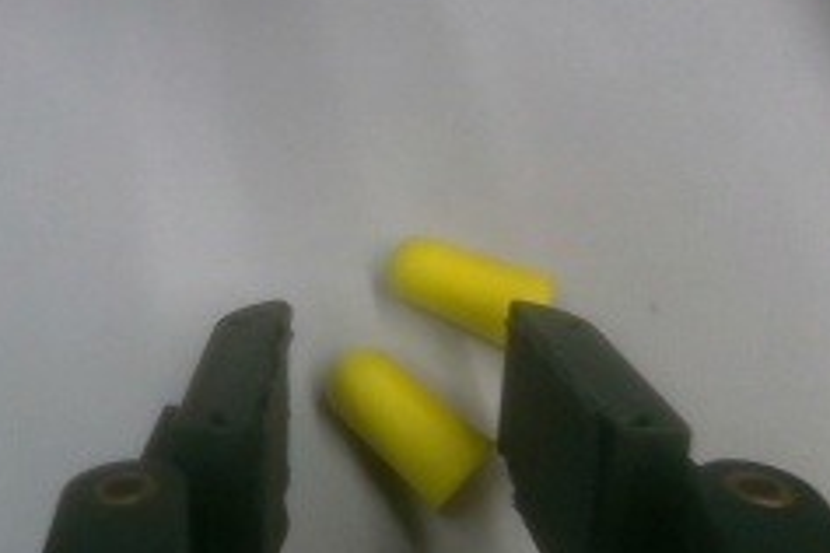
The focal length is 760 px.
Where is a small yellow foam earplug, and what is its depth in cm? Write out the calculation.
Location: (397, 418)
Edges: (376, 447), (427, 394)
Span in the image = √((427 − 376)² + (447 − 394)²) = 74 px
Actual span ≈ 1.0 cm
Distance from the camera = focal length × actual span ÷ span in the image = 760 × 1.0 ÷ 74 = 10.3 cm
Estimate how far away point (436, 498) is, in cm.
10.1
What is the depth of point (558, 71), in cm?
14.1
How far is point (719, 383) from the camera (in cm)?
12.1
